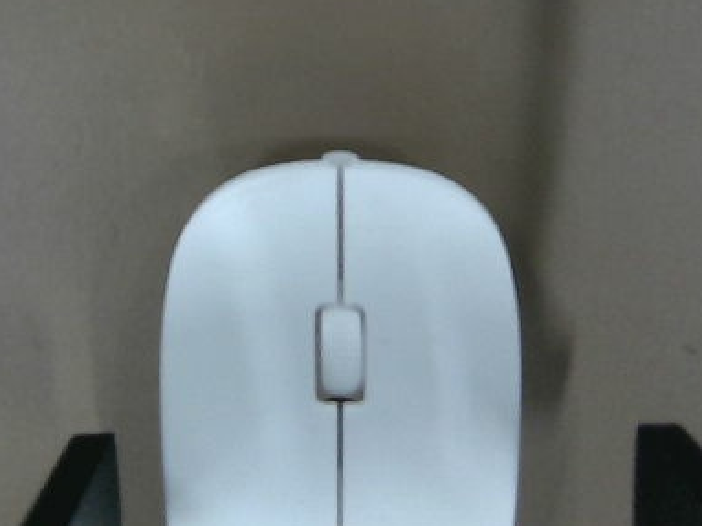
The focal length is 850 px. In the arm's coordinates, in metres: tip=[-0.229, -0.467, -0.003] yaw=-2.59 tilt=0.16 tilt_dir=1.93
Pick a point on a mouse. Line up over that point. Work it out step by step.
Mouse: at (343, 316)
Spot straight below the gripper: (370, 447)
Error right in the picture ≈ -0.005 m
Error up in the picture ≈ 0.035 m
Picture right, in the arm's axes = (cos(yaw), sin(yaw)) = (cos(-2.59), sin(-2.59)) = (-0.852, -0.524)
Picture up, in the arm's axes = (-sin(yaw), cos(yaw)) = (0.524, -0.852)
Move = error right × picture right + error up × picture up = -0.005 × (-0.852, -0.524) + 0.035 × (0.524, -0.852) = (0.023, -0.027) m
New position = tip + move = (-0.229, -0.467) + (0.023, -0.027) = (-0.206, -0.494) m
Length of the move = √(0.023² + (-0.027)²) = 0.035 m
Lined up to begin with (within 0.02 m)? 0.035 ≥ 0.02, so no
